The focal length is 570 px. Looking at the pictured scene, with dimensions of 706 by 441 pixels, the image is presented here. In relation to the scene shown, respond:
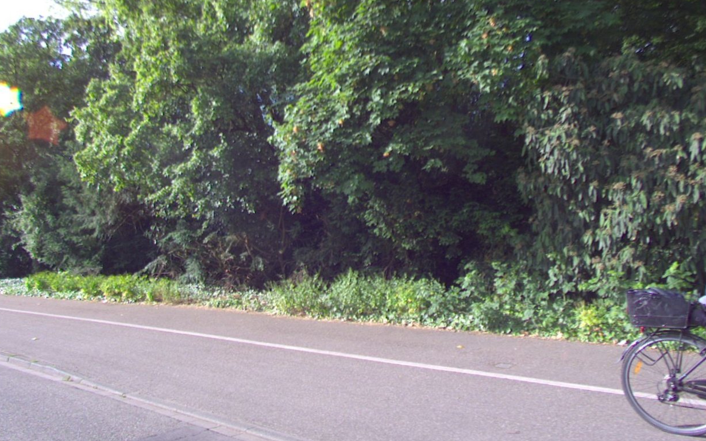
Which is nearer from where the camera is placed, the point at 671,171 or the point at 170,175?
the point at 671,171

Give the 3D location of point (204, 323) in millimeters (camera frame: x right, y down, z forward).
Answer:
(-2956, 1996, 11186)

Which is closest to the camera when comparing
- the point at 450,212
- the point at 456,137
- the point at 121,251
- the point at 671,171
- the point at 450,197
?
the point at 671,171

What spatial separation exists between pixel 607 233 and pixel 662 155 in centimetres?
116

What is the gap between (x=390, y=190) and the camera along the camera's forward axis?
10.4 m

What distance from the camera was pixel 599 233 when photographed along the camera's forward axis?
27.0 feet

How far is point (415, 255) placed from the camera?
10758mm

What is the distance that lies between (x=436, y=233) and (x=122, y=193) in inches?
319

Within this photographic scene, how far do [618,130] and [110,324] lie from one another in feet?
32.9

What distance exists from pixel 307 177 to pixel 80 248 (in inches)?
431

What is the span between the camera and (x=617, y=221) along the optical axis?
8.19 meters

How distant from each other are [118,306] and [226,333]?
227 inches

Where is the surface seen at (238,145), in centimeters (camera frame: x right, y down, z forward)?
(-256, -163, 1266)

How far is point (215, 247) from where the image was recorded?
14.1 meters

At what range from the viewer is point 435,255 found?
10535mm

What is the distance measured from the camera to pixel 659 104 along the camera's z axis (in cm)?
768

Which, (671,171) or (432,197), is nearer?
(671,171)

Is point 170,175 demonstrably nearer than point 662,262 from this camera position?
No

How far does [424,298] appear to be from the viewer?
30.0 feet

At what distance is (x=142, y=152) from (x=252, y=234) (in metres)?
3.09

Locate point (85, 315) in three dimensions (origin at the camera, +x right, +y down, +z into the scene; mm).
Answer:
(-6804, 2350, 14019)

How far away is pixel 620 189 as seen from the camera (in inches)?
306

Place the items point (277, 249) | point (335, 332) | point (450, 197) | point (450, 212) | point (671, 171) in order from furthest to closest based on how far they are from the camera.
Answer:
point (277, 249)
point (450, 197)
point (450, 212)
point (335, 332)
point (671, 171)
